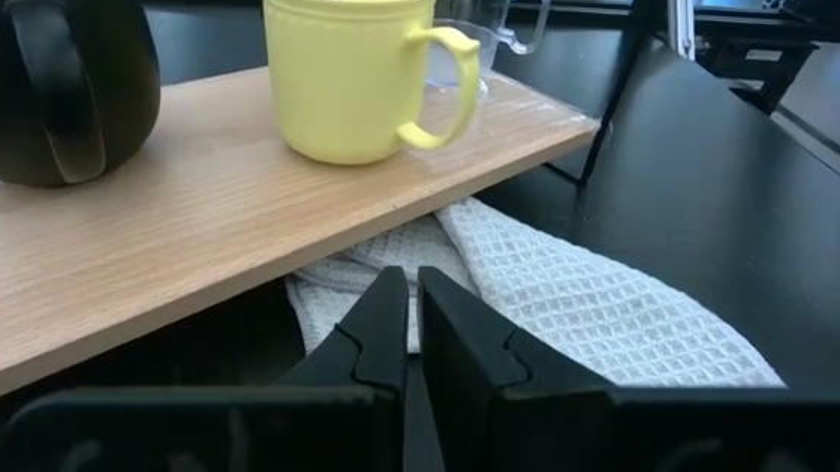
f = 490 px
The cloth near (x=631, y=328): offset from the fingertips, in the hand frame in inches? Return JSON. Use signs: + is right and up and forward.
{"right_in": 4.3, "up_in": -2.8, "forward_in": 3.6}

What direction, left or right, puts the gripper in line with the yellow mug near (x=349, y=42)? Return JSON.
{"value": "left"}

What's the tool-frame vertical offset between the gripper's line and the yellow mug near (x=349, y=42) in inches? Return JSON. Count up as positive.
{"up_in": 2.0}

Given the gripper's current pointing direction, how far ahead of the fingertips is the yellow mug near (x=349, y=42) in inches? Return JSON.
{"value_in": 5.5}

